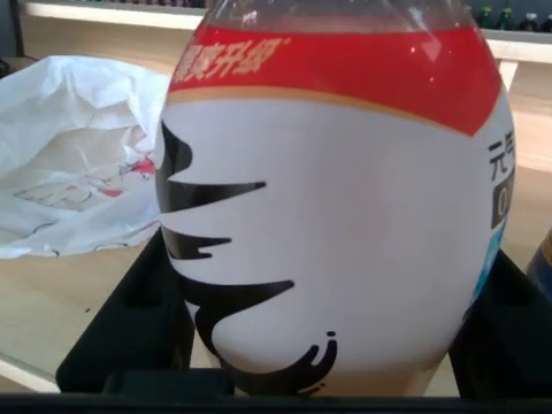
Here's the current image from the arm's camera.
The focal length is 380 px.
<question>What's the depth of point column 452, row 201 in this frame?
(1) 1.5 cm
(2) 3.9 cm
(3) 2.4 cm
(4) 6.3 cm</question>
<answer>4</answer>
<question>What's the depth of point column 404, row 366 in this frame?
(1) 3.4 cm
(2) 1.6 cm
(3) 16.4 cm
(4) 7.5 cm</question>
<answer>4</answer>
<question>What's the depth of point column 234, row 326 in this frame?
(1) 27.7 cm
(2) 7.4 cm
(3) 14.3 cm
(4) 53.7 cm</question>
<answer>2</answer>
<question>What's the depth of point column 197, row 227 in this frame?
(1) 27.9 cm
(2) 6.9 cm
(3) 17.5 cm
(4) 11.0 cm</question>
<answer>2</answer>
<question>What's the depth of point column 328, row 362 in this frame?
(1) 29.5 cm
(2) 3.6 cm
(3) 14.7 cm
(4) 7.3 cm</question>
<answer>4</answer>
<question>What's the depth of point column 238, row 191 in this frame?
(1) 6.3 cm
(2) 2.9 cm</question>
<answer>1</answer>
